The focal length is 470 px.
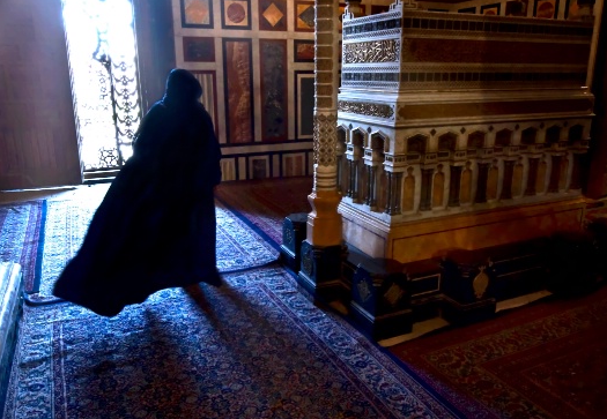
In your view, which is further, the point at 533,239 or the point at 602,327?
the point at 533,239

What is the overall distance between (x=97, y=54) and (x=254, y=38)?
2.08m

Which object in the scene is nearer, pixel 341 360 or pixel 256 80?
pixel 341 360

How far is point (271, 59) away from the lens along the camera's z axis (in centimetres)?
639

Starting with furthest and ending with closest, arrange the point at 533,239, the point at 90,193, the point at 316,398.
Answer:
the point at 90,193 → the point at 533,239 → the point at 316,398

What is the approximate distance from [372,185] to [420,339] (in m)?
1.08

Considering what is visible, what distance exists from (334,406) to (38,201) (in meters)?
4.67

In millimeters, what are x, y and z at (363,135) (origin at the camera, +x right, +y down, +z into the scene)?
(426, -534, 3372)

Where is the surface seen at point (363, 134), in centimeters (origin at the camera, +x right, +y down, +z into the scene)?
(43, -54, 336)

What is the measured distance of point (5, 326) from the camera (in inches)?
89.9

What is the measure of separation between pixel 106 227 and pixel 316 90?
5.41 ft

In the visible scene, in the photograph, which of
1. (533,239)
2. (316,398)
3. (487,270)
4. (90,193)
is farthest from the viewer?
(90,193)

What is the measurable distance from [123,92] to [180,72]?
12.0ft

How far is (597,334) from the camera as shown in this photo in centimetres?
286

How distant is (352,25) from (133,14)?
370cm

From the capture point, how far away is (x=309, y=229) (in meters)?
3.37

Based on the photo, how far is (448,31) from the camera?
3.04 m

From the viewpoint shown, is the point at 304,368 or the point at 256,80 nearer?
the point at 304,368

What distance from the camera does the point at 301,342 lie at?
2712 millimetres

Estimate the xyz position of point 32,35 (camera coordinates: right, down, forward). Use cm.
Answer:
(-330, -213, 542)

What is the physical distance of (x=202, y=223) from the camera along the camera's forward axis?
306 centimetres

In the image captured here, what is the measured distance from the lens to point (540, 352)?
2.68 m

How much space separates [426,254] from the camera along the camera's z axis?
330cm
